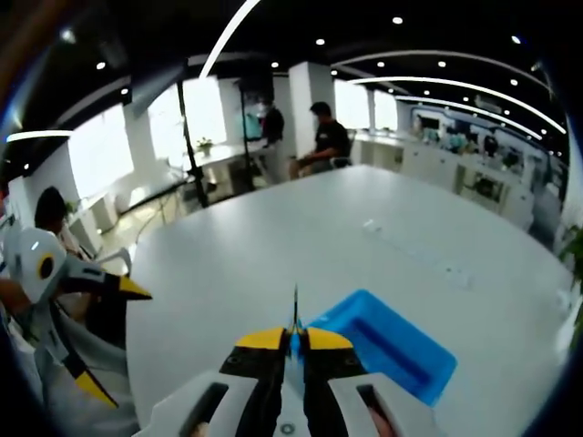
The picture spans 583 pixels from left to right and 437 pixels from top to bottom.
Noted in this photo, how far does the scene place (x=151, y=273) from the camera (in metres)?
0.36

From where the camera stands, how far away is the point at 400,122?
4.50m

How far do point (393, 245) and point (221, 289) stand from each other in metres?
0.37

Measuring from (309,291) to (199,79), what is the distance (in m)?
4.06

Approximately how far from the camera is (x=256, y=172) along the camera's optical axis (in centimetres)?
208.7

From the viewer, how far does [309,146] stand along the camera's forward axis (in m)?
3.40

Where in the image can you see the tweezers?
(296, 309)

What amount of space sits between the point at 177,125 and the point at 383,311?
3.202 feet

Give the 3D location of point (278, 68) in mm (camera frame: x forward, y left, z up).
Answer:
(2864, 320, 3330)

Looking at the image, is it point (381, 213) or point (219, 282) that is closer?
point (219, 282)

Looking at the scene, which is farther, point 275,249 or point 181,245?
point 181,245

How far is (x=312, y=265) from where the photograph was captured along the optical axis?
0.36 m

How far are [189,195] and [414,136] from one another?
15.790 ft

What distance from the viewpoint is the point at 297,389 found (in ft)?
0.57

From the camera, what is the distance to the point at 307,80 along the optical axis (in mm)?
2698

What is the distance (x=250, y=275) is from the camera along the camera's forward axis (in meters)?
0.35

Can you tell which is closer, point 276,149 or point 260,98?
point 260,98

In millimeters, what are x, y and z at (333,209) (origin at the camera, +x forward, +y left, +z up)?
(553, -116, 65)
